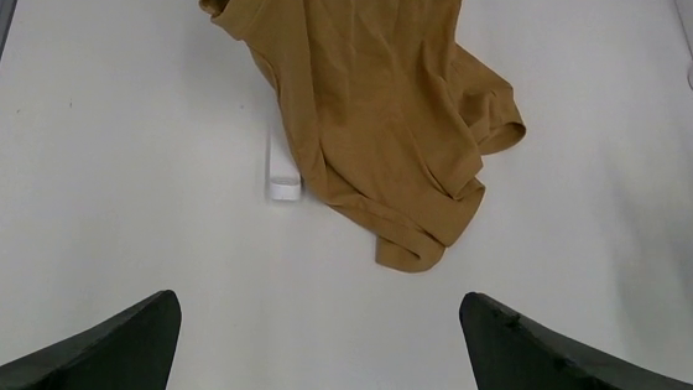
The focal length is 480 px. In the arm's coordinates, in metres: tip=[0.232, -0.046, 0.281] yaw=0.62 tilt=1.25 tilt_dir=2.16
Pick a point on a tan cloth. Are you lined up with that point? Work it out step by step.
Tan cloth: at (394, 114)
Spot straight below the gripper: (294, 388)
Offset right in the picture ≈ 0.089 m
Offset up in the picture ≈ 0.268 m
Picture right, in the arm's axes = (cos(yaw), sin(yaw)) = (cos(0.62), sin(0.62)) = (0.814, 0.581)
Picture up, in the arm's axes = (-sin(yaw), cos(yaw)) = (-0.581, 0.814)
Move = offset right × picture right + offset up × picture up = 0.089 × (0.814, 0.581) + 0.268 × (-0.581, 0.814) = (-0.083, 0.270) m
Target = tip + move = (0.232, -0.046) + (-0.083, 0.270) = (0.149, 0.224) m
Distance to move = √((-0.083)² + 0.270²) = 0.282 m
Lined up (within 0.02 m)? 0.282 ≥ 0.02, so no
